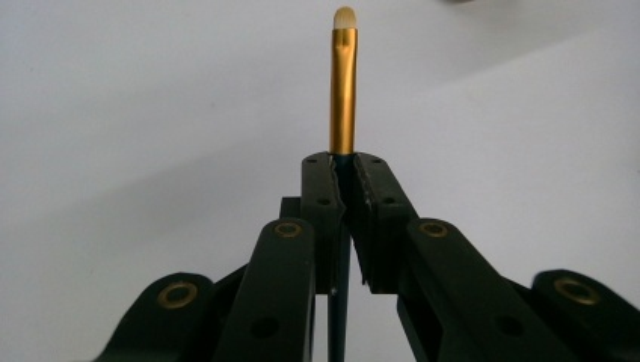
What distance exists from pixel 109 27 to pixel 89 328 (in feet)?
0.507

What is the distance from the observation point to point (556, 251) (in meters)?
0.221

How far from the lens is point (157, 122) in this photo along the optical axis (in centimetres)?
17.5

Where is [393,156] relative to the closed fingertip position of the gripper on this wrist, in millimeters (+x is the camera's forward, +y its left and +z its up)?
(90, -36, 23)

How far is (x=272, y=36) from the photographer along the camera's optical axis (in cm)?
19.8

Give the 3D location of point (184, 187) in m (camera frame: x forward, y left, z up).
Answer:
(0.173, 0.071, -0.003)

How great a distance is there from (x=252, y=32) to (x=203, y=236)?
122mm

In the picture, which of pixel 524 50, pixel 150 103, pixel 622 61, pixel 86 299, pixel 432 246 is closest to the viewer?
pixel 432 246

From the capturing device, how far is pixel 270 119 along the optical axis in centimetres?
19.0

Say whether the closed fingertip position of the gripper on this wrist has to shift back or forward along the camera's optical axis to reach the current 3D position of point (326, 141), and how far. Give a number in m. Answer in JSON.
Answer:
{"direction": "forward", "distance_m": 0.082}

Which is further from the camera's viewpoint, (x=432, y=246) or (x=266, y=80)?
(x=266, y=80)

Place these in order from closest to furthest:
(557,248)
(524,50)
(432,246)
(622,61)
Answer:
(432,246), (557,248), (524,50), (622,61)

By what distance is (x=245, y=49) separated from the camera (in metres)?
0.193

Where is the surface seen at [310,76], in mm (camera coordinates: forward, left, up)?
(200, 6, 64)

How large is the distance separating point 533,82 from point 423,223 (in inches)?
8.94

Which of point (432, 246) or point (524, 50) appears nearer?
point (432, 246)

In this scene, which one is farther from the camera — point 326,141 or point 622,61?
point 622,61

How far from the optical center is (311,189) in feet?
0.281

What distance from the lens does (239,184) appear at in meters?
0.179

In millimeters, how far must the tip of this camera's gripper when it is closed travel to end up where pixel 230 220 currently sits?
86

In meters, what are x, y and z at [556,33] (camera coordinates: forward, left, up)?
(0.253, -0.184, 0.115)

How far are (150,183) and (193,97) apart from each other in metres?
0.052

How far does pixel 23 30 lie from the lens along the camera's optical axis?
16.7cm

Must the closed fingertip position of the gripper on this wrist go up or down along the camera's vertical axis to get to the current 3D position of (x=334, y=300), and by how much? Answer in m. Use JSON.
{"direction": "down", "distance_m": 0.031}

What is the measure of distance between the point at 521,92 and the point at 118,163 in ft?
0.867

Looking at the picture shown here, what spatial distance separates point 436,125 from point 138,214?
184 millimetres

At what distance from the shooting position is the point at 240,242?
6.88 inches
